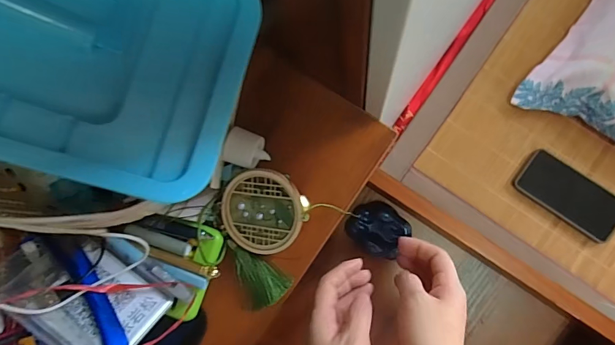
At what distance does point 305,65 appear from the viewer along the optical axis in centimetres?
39.8

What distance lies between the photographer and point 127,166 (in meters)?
0.226

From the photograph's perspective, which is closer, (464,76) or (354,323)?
(354,323)

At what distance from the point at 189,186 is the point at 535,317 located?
493mm

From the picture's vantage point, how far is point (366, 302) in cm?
35.6

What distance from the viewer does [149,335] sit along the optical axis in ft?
1.182

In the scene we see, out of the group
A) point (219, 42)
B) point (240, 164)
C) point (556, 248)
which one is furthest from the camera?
point (556, 248)

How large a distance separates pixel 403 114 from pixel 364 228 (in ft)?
0.819

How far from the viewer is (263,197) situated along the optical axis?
38.4 centimetres

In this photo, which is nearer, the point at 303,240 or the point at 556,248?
the point at 303,240

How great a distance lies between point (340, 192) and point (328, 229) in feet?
0.125

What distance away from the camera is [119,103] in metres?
0.227

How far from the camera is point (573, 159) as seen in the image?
674 mm

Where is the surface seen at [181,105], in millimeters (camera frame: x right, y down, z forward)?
(-76, -40, 243)

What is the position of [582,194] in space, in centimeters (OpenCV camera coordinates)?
(46.1, 3.7, 67.8)

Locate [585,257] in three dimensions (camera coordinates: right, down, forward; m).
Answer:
(0.454, 0.140, 0.661)

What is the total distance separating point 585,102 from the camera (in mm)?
643

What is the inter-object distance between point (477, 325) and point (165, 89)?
0.490 m

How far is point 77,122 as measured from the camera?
215 millimetres

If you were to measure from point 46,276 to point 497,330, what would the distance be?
517mm

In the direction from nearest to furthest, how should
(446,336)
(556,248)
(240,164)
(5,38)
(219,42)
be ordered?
(5,38)
(219,42)
(446,336)
(240,164)
(556,248)

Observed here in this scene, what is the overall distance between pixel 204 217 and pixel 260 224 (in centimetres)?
5.3

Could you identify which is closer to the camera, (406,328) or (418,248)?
(406,328)
